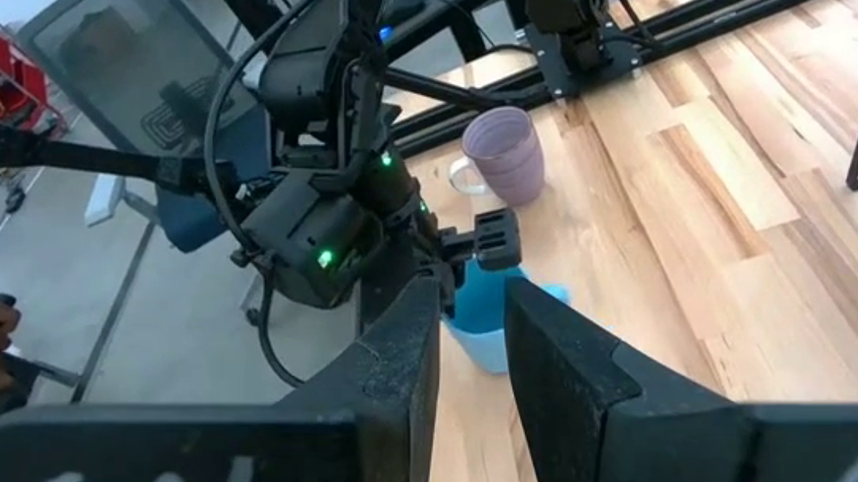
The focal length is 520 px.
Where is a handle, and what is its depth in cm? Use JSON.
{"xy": [471, 189], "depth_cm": 64.0}
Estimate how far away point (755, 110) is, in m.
0.591
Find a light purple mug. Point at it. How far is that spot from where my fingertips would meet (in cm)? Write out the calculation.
Where the fingertips would meet: pixel (477, 296), depth ≈ 10.9 cm
Light purple mug: pixel (503, 151), depth ≈ 61.6 cm
Ahead = object depth - fingertip depth = 61.6 - 10.9 = 50.7 cm
Right of the fingertips ≈ 8.1 cm
Down from the fingertips ≈ -8.7 cm
Straight-line distance = sqrt(ahead^2 + right^2 + down^2) = sqrt(50.7^2 + 8.1^2 + (-8.7)^2) = 52.1 cm
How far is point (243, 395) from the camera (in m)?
1.724
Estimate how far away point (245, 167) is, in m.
1.650
